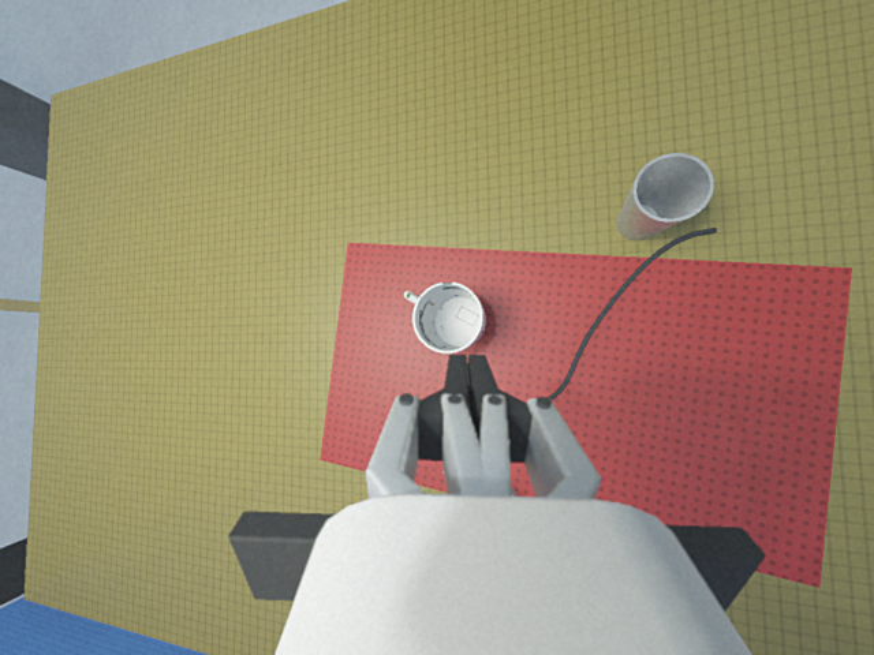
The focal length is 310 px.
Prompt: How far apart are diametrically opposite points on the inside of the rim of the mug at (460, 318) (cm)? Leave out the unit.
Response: 8

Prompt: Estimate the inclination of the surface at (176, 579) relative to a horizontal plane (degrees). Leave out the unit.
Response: 0

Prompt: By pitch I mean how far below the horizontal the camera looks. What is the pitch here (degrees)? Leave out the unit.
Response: 75

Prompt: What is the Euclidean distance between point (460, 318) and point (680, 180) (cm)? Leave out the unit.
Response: 29

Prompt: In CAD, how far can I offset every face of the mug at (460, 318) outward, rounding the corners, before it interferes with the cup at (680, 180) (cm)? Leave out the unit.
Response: 18

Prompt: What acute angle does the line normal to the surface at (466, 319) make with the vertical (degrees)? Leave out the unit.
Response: 0

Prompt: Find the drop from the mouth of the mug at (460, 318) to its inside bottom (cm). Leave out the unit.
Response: 8

